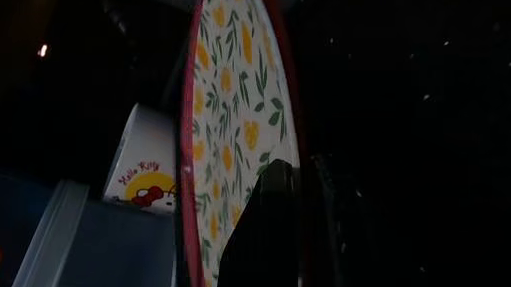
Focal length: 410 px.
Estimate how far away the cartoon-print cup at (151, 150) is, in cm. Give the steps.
Actual size ~ 7.8 cm
Opposite edges: (137, 207), (161, 115)
Apparent size = sqrt((161 - 137)**2 + (207 - 115)**2) = 95 px
Depth = focal length * actual size / apparent size = 410 * 7.8 / 95 = 33.7 cm
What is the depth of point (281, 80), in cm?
10.8
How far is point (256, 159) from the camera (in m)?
0.16
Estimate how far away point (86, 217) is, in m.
0.32
